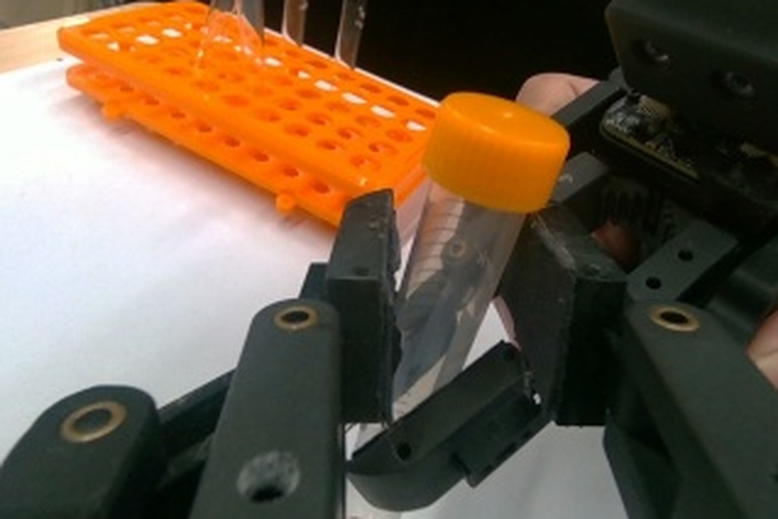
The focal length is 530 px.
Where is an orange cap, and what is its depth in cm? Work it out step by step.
Location: (497, 145)
Edge pixels: (430, 131), (556, 173)
Span in pixels = sqrt((556 - 430)**2 + (173 - 131)**2) = 133 px
True span ~ 1.9 cm
Depth = focal length * true span / span in pixels = 530 * 1.9 / 133 = 7.6 cm
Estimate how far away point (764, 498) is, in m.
0.045
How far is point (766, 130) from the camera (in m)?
0.100
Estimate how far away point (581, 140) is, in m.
0.141
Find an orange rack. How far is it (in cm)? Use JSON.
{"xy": [307, 126], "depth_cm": 31.1}
